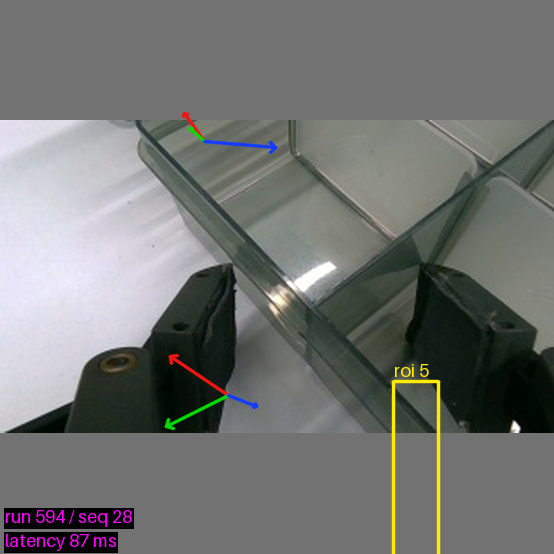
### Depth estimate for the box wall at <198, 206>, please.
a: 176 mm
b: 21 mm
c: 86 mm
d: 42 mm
c

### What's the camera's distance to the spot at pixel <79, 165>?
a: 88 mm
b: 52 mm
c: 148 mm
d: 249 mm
c

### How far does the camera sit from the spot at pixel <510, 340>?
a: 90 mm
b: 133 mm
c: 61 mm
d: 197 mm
c

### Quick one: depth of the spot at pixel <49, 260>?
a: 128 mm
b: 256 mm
a

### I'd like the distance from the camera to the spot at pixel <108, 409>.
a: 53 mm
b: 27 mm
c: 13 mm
a

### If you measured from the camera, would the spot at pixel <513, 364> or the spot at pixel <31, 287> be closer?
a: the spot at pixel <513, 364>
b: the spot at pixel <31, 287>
a

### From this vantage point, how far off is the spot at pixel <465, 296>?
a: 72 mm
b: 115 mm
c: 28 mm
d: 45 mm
a

